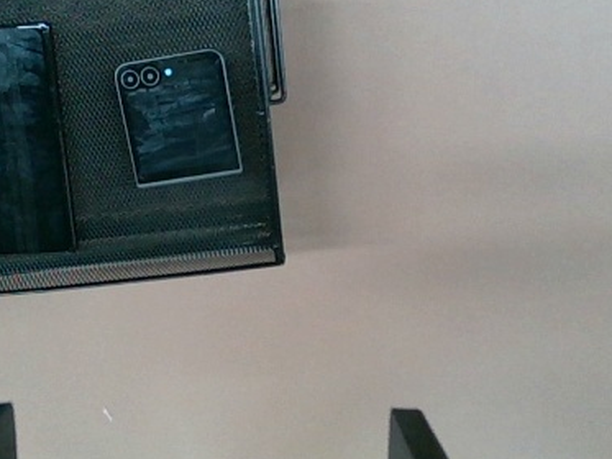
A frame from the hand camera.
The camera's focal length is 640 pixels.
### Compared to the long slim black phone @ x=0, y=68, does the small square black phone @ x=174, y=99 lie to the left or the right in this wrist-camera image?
Right

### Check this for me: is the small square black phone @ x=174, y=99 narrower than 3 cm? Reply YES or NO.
NO

